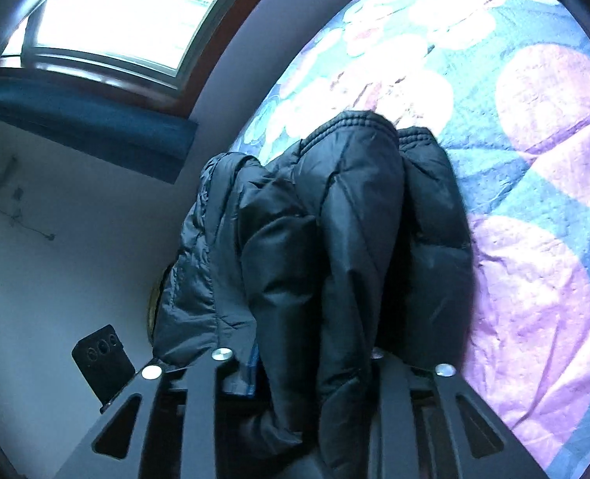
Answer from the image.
**Say the depth of the spot at x=322, y=397. Report lengths in centimetres.**
Approximately 7.1 cm.

**Could you estimate how far the spot at x=437, y=110 is from the camera in centimetres?**
Approximately 13.7 cm.

**If I drew a straight line from the spot at x=447, y=351 to the spot at x=151, y=222, how long would it be in centimetres?**
Around 149.9 cm.

